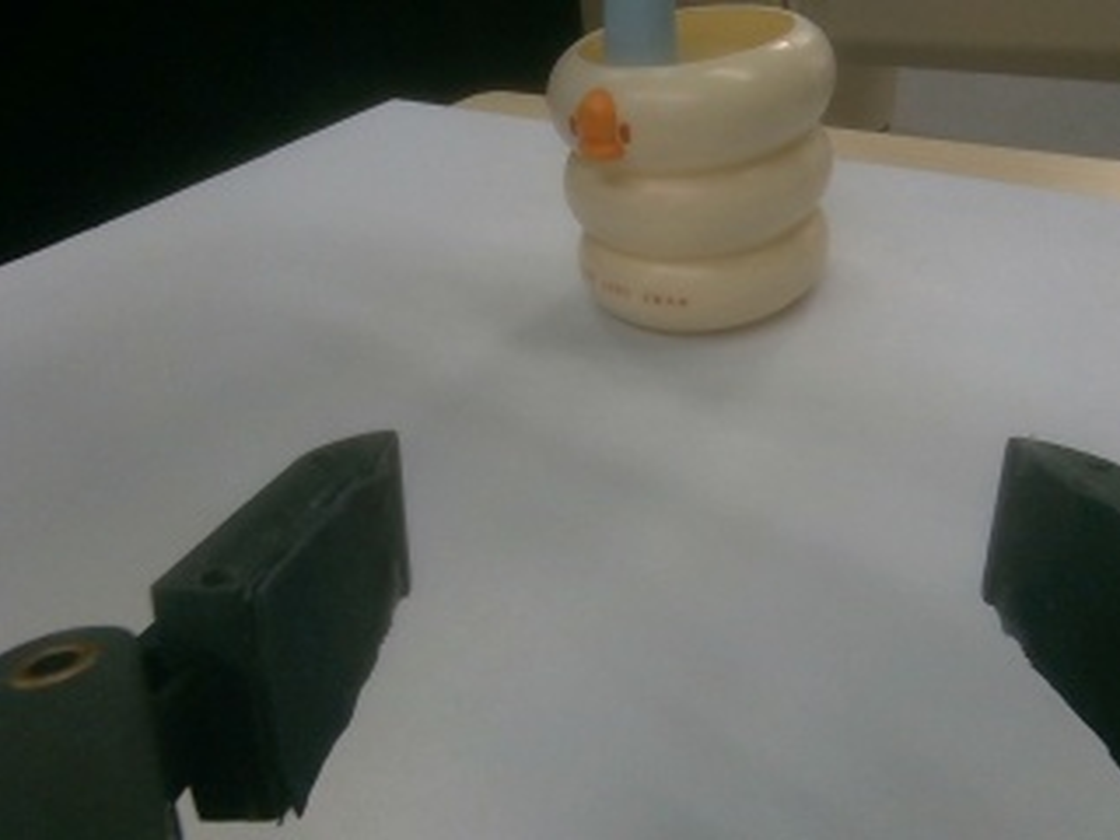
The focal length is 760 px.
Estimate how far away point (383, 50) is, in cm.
74.5
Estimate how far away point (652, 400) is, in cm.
27.2
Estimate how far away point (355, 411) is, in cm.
28.9
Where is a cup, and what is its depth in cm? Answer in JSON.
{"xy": [694, 166], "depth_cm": 25.5}
